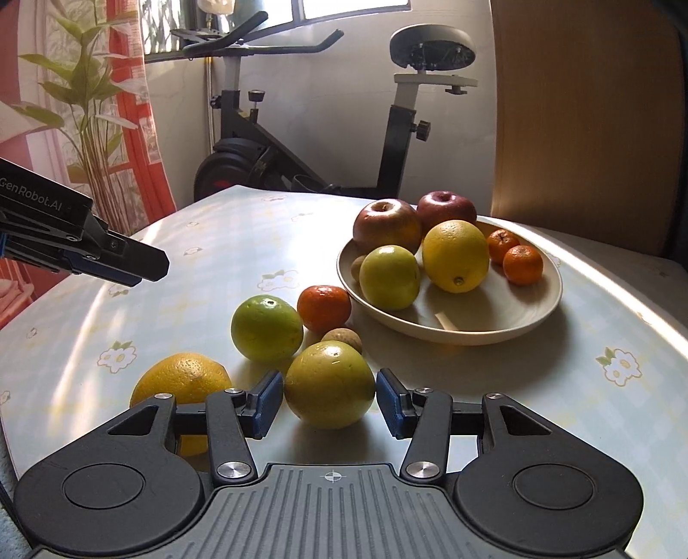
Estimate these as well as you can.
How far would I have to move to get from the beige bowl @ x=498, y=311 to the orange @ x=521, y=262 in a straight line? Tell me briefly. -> approx 5.2 cm
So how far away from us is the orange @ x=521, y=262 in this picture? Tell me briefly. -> I'd estimate 23.7 cm.
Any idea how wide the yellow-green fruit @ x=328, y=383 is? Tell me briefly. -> Just about 3.7 cm.
